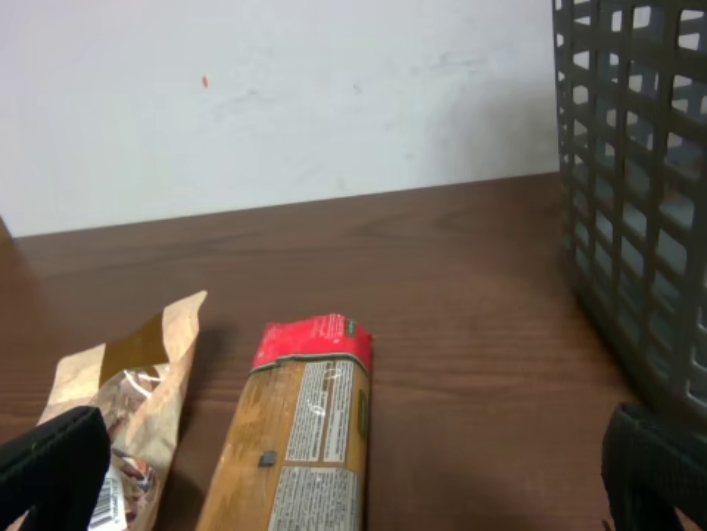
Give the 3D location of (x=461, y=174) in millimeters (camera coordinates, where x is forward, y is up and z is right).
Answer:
(617, 116, 137)

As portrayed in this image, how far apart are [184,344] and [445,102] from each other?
410mm

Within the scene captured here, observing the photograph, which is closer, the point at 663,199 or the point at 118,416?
the point at 663,199

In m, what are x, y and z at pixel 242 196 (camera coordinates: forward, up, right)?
(0.643, 0.093, -0.151)

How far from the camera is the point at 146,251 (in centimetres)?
58.4

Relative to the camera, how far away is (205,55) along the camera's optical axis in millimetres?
550

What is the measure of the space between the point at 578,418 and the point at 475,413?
23.7 centimetres

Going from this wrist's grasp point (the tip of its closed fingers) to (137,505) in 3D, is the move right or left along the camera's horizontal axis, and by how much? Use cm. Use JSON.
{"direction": "left", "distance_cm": 10.6}

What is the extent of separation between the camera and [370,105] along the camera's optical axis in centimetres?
57.4

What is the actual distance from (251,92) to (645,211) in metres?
0.46

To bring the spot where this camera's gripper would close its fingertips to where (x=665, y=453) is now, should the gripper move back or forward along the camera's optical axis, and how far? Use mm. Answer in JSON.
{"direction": "back", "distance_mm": 25}

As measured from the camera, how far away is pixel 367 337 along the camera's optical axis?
36.0cm

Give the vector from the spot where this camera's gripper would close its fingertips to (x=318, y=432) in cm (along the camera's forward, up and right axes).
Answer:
(17.4, -6.1, -1.5)

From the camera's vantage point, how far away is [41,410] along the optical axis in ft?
1.19

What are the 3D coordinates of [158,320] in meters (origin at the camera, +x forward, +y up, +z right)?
(0.369, -0.043, -0.154)

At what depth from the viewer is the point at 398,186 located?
2.062 ft

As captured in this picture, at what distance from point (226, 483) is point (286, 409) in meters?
0.05

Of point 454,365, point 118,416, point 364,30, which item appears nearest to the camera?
point 118,416

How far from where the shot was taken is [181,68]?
0.56m

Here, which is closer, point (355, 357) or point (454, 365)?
point (355, 357)

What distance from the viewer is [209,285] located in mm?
491

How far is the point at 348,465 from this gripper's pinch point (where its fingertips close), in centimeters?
17.5

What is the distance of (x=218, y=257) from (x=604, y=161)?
1.321 ft

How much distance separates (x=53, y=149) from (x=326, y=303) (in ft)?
1.49

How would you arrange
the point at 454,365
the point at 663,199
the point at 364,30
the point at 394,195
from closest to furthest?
the point at 663,199 → the point at 454,365 → the point at 364,30 → the point at 394,195

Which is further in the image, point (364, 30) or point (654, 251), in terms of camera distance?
point (364, 30)

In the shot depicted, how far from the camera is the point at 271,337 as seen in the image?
1.184 feet
